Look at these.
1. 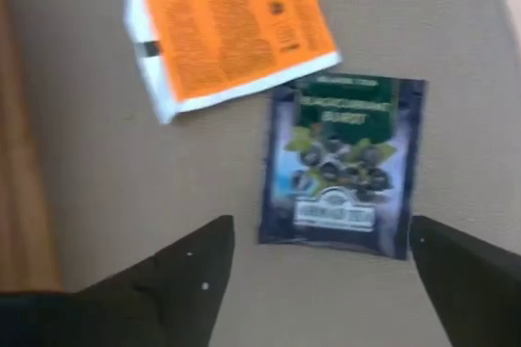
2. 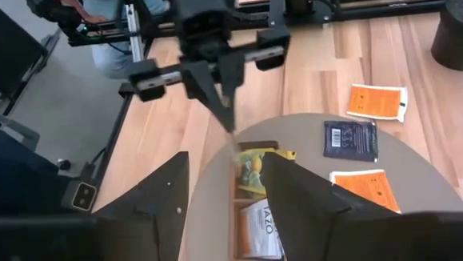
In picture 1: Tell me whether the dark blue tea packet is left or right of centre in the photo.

right

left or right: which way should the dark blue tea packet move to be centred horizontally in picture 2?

left

